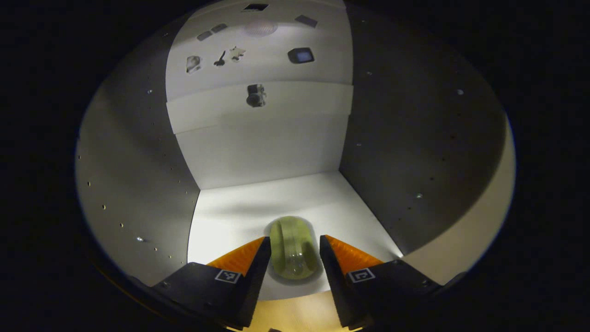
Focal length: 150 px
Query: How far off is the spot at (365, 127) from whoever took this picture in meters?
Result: 0.237 metres.
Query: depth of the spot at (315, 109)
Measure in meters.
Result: 0.256 metres.
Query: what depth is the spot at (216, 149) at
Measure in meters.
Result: 0.252 metres.
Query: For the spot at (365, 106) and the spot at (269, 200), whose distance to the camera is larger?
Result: The spot at (269, 200).
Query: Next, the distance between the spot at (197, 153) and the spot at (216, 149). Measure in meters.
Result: 0.043 metres.
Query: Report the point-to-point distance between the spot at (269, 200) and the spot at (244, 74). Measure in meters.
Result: 0.271 metres.
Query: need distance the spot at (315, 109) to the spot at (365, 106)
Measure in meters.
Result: 0.094 metres.
